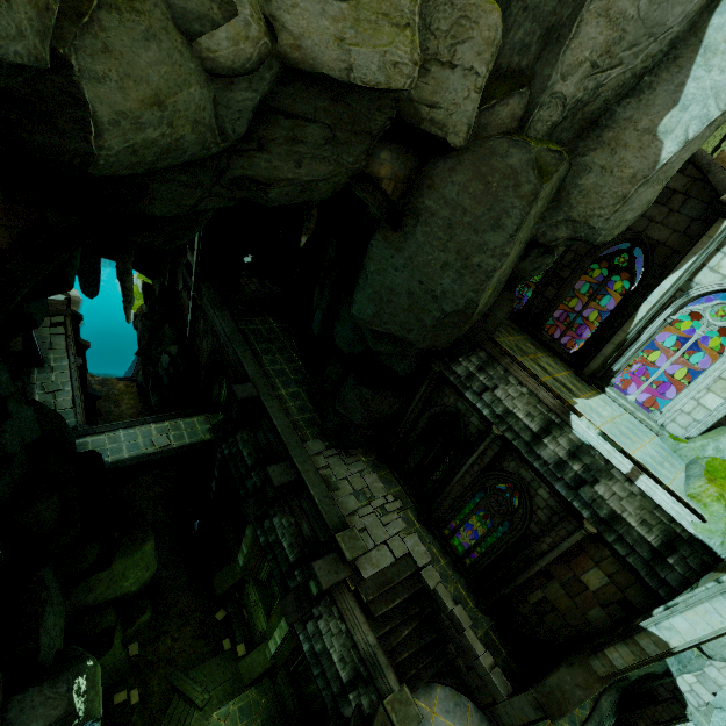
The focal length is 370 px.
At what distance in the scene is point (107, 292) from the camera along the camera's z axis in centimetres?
4062

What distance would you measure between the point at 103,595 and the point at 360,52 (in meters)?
20.1

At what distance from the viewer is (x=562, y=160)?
8391 millimetres

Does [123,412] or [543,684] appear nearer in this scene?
[543,684]

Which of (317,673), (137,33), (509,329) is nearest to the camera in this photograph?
(137,33)

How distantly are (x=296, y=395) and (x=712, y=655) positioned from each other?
17.2m

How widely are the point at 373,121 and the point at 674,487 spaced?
11.9 m

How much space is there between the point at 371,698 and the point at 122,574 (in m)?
11.2

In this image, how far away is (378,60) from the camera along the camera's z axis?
563 cm

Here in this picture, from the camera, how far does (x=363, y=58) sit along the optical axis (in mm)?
5561

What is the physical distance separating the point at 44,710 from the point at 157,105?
47.2ft

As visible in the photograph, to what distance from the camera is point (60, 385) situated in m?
22.5

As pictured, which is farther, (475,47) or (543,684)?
(543,684)

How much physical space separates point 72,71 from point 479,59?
23.2 feet

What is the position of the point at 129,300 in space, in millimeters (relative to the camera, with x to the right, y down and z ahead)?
(-5336, -1433, 8487)

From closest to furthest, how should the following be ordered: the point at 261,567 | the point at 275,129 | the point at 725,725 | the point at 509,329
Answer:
the point at 275,129 < the point at 509,329 < the point at 261,567 < the point at 725,725

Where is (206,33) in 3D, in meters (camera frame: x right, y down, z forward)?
(-1.91, -4.03, 4.52)

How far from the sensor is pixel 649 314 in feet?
38.8

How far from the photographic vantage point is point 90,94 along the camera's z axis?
3.42 meters

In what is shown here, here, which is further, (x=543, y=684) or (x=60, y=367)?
(x=60, y=367)

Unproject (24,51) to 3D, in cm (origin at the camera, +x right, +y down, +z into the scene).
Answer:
(-201, -185, 220)

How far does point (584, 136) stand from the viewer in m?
9.00

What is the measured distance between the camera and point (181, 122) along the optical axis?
15.0 feet
